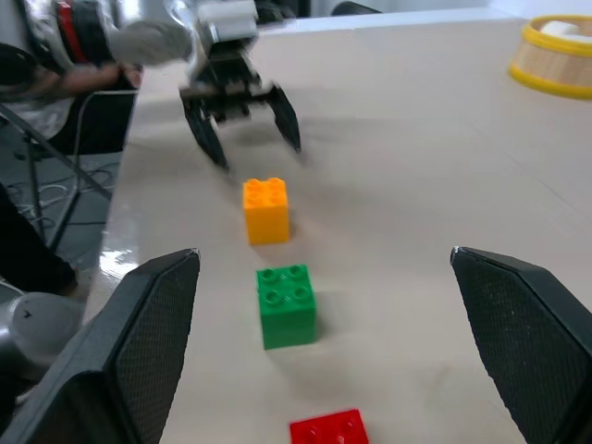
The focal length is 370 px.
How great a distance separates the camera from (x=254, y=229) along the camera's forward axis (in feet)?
0.87

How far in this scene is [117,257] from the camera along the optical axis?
0.27 metres

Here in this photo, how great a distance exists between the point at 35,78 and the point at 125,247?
0.19m

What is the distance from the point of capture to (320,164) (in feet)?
1.17

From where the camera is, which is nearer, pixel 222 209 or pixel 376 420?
pixel 376 420

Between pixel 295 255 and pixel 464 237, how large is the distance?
128 millimetres

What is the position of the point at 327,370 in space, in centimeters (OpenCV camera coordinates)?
(1.9, 8.1, 19.9)

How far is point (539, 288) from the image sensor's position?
0.07 meters

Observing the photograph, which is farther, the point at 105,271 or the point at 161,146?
the point at 161,146

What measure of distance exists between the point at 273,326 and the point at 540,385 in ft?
0.47

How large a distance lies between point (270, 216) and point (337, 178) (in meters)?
0.10

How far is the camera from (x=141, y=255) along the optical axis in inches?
10.54

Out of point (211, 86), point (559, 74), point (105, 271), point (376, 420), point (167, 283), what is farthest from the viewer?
point (559, 74)

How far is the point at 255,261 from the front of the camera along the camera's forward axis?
0.860 feet

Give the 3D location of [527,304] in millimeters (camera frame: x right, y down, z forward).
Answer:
(45, 16, 70)

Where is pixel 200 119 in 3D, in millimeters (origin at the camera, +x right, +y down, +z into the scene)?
(-84, -92, 332)

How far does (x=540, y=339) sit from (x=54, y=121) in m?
1.22

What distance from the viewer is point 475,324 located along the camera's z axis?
0.293 feet

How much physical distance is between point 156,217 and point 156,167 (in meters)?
0.08

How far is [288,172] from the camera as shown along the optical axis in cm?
34.5

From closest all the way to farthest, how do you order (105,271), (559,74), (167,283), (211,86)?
1. (167,283)
2. (105,271)
3. (211,86)
4. (559,74)

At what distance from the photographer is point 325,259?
0.862 ft

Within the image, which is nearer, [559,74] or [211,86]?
[211,86]
